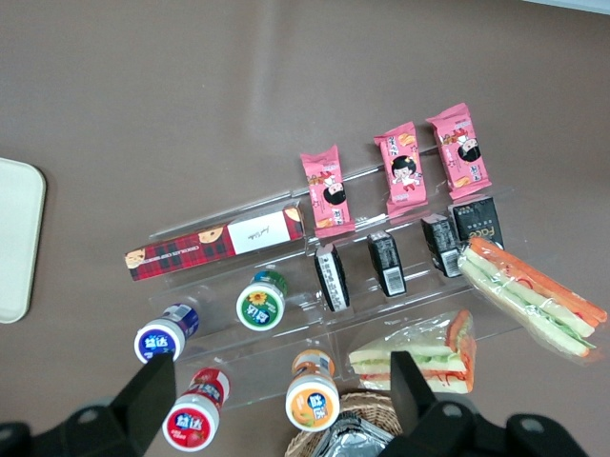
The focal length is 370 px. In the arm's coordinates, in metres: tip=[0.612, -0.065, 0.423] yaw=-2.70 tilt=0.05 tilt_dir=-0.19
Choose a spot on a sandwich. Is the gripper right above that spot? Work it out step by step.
Sandwich: pixel (556, 314)
Where the gripper would land: (314, 237)
Gap right in the image ≈ 0.237 m
Gap up in the image ≈ -0.055 m
Image right, in the arm's axes = (cos(yaw), sin(yaw)) = (cos(-2.70), sin(-2.70)) = (-0.904, -0.427)
Image up, in the arm's axes = (-sin(yaw), cos(yaw)) = (0.427, -0.904)
Move = gap right * image right + gap up * image up = 0.237 * (-0.904, -0.427) + (-0.055) * (0.427, -0.904) = (-0.238, -0.051) m
New position = tip + move = (0.612, -0.065) + (-0.238, -0.051) = (0.374, -0.116) m
Distance to move = sqrt((-0.238)^2 + (-0.051)^2) = 0.243 m
Lined up (within 0.02 m)? 0.243 >= 0.02, so no
